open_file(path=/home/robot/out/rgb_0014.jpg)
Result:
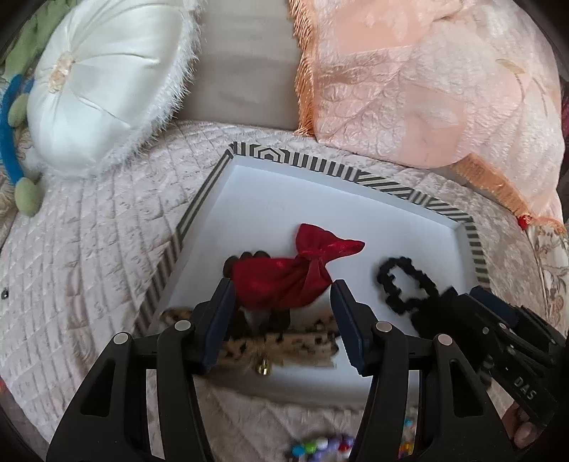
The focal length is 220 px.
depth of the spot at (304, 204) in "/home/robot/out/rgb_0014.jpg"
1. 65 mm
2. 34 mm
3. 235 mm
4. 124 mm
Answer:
3. 235 mm
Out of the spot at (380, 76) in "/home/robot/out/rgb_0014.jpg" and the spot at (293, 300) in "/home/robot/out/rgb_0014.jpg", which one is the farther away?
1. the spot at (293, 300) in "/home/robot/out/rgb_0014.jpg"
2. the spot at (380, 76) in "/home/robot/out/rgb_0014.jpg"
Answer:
2. the spot at (380, 76) in "/home/robot/out/rgb_0014.jpg"
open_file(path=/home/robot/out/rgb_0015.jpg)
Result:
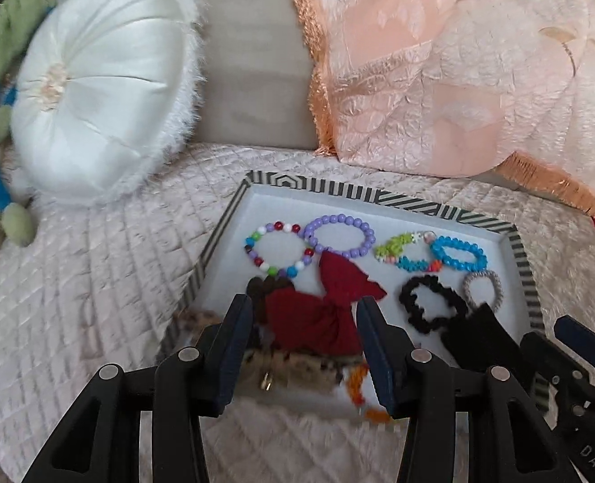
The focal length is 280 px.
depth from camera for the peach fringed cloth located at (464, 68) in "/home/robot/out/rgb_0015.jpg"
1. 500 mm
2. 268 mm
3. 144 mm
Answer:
2. 268 mm
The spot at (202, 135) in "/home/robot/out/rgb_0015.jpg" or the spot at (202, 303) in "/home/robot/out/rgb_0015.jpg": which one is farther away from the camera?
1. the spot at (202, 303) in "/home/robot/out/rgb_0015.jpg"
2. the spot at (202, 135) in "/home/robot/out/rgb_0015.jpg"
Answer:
2. the spot at (202, 135) in "/home/robot/out/rgb_0015.jpg"
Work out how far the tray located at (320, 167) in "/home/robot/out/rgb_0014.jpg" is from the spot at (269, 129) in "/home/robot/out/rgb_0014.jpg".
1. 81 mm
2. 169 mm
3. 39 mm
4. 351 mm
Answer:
2. 169 mm
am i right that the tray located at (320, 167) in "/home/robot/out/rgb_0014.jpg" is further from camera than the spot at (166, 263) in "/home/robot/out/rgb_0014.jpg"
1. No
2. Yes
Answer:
2. Yes
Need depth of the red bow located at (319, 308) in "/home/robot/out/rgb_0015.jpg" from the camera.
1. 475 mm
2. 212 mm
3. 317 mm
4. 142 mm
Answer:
2. 212 mm
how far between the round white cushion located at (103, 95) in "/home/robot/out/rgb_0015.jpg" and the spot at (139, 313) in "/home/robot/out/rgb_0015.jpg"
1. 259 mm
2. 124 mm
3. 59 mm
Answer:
1. 259 mm
